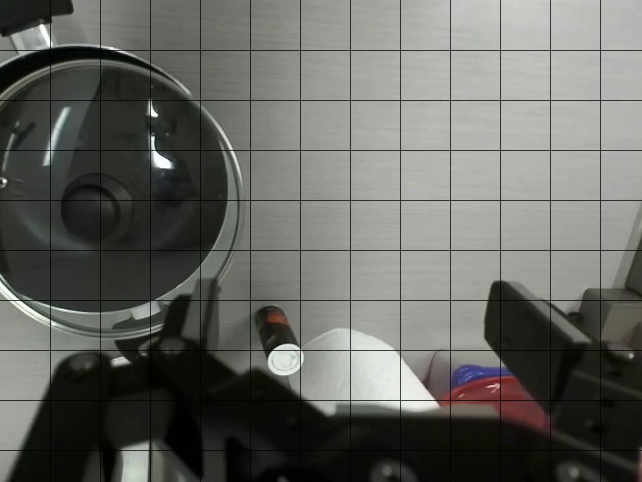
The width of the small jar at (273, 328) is 1.5 inches.
